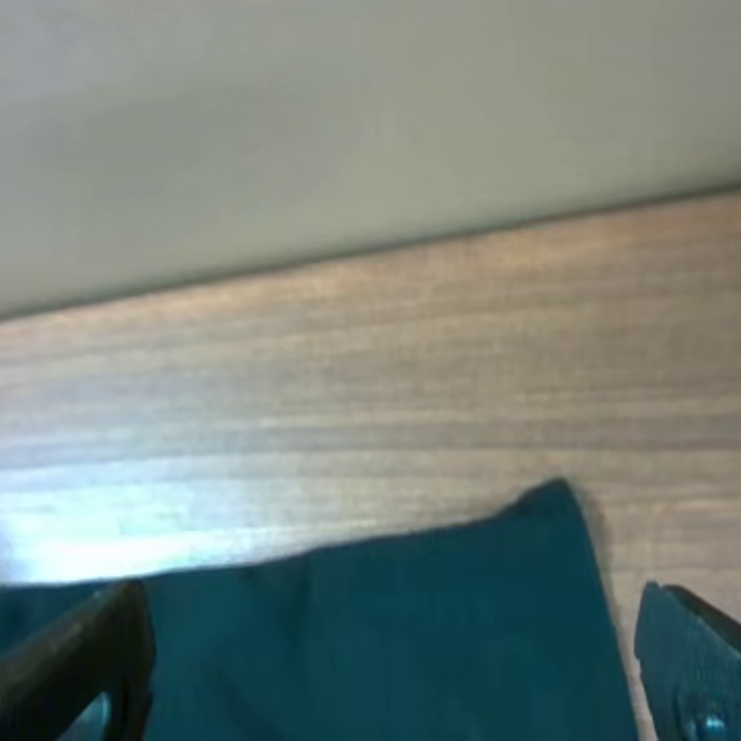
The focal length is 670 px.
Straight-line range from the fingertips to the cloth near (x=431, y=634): 20.7 centimetres.
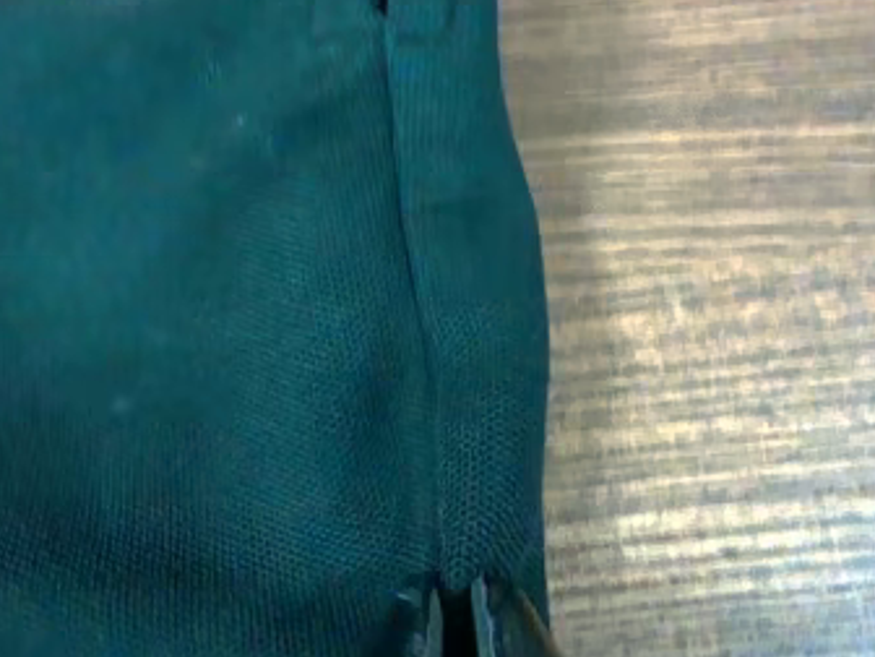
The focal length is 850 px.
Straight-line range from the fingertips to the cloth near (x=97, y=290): 7.3 centimetres.
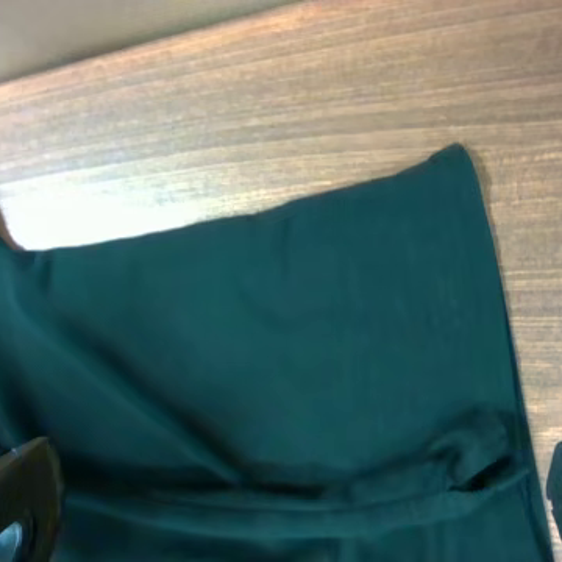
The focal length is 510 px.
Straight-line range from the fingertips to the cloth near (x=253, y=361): 25.8 centimetres.
